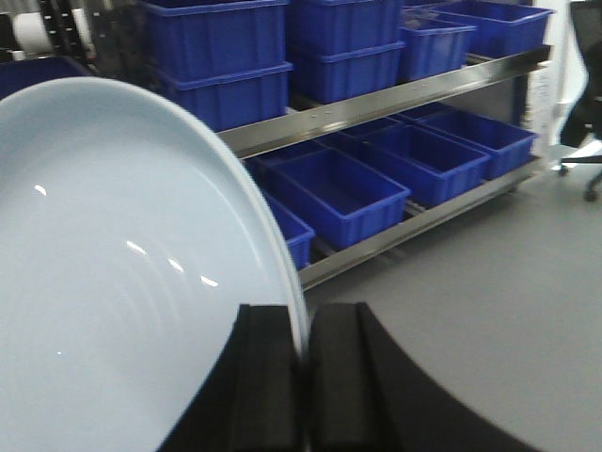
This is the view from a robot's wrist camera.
Could you tell me how far apart the pale bluish-white plate at (122, 264) and the spot at pixel (342, 113) really are? Measure in m.
1.32 metres

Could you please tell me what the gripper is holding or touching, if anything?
The dark gripper appears to be holding a pale, bluish-white round object, which looks like a plate, by its edge.

Is the spot at pixel (369, 42) at less than 0.6 metres from the camera?
No

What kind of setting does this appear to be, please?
An indoor space with storage shelving

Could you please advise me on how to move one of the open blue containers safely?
Grip it firmly by opposite sides and keep it level so that nothing inside can spill.

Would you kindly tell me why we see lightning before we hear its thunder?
Light travels much faster than sound, so the flash reaches us first.

What's the camera's distance to the spot at pixel (309, 54)? Measure in m.
1.49 metres

Of the two, the pale bluish-white plate at (122, 264) and the spot at pixel (342, 113), which one is farther back?
The spot at pixel (342, 113)

